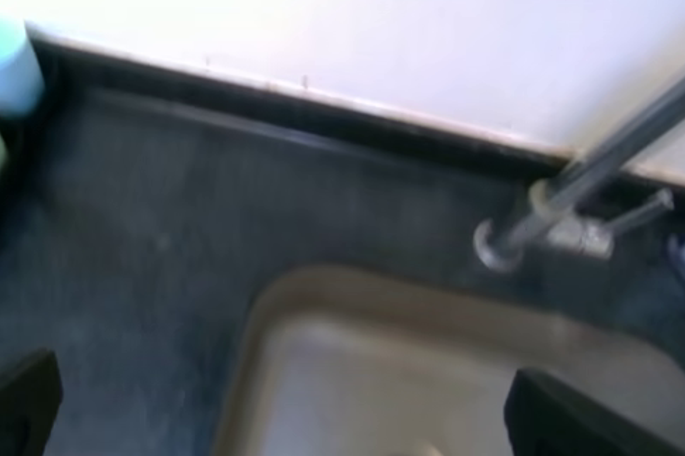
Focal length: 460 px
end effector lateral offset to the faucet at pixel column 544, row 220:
8 in right
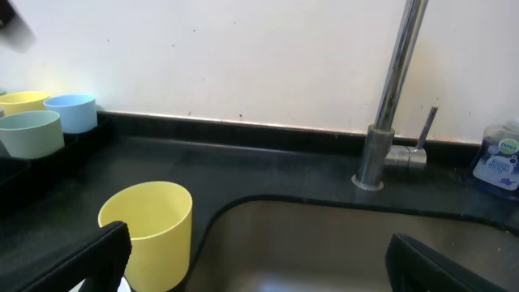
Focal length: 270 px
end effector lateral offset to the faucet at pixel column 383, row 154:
7 in right
